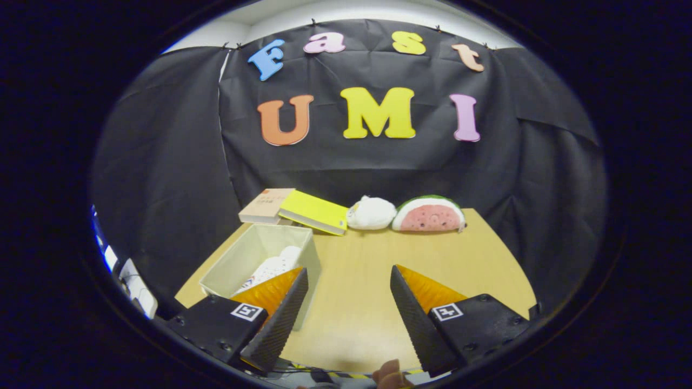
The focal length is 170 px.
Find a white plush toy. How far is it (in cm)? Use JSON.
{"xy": [371, 212], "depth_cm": 58.1}
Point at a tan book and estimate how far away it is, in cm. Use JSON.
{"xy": [266, 205], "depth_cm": 56.6}
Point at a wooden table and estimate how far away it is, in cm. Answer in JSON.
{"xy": [426, 253], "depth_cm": 47.2}
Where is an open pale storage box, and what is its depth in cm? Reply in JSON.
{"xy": [245, 258], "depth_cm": 37.1}
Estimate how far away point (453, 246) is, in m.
0.487
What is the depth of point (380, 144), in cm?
69.5
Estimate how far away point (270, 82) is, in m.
0.583
